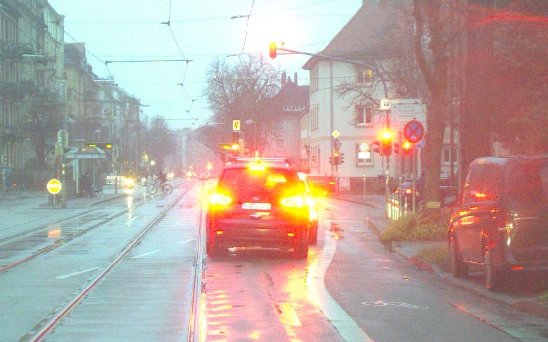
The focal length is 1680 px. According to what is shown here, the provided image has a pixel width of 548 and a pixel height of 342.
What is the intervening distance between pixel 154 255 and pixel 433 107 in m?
19.2

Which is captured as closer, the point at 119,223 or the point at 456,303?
the point at 456,303

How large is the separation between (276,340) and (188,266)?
39.5ft

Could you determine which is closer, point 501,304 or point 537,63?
point 501,304

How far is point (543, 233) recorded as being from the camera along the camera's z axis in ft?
73.5

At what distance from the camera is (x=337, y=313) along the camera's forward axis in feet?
60.6

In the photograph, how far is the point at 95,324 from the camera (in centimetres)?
1689

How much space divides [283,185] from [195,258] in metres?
2.03

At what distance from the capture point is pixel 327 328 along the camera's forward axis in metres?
16.5

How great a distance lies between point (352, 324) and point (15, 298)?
486cm

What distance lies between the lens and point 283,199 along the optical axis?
29972mm

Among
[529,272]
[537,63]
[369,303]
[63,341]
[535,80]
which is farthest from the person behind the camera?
[535,80]

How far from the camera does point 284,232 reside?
29.9 metres

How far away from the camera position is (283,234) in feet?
98.4

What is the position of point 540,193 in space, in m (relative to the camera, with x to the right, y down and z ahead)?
(3.53, 0.30, 22.43)

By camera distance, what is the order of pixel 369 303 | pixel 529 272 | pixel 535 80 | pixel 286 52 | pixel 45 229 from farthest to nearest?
pixel 45 229, pixel 286 52, pixel 535 80, pixel 529 272, pixel 369 303

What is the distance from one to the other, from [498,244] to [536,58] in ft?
71.7

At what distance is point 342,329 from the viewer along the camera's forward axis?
1659cm

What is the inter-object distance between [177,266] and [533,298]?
24.0 ft

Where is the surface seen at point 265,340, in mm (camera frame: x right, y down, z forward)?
(-79, 1559, 15553)

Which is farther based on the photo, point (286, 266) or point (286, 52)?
point (286, 52)

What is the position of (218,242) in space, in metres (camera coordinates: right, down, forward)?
(-1.00, 1.27, 30.11)

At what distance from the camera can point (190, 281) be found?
23.7 metres
